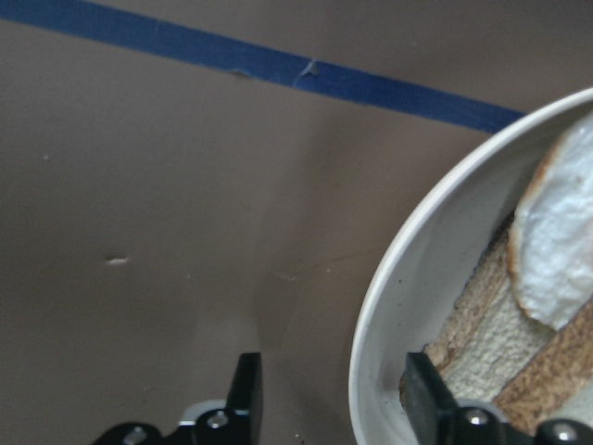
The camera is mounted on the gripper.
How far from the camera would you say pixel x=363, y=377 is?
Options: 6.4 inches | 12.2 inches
6.4 inches
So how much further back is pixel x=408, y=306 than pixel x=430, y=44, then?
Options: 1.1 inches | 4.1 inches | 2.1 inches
1.1 inches
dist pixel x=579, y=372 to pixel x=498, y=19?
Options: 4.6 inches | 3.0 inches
4.6 inches
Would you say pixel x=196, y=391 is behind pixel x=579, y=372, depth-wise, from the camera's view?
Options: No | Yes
Yes
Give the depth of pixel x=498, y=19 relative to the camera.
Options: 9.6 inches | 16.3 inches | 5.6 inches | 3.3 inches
5.6 inches
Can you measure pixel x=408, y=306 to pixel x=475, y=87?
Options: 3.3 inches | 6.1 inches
3.3 inches
